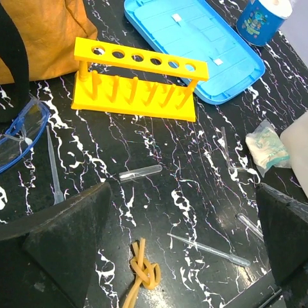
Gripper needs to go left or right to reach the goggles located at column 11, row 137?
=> left
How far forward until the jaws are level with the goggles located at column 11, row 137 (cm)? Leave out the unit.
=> 16.6
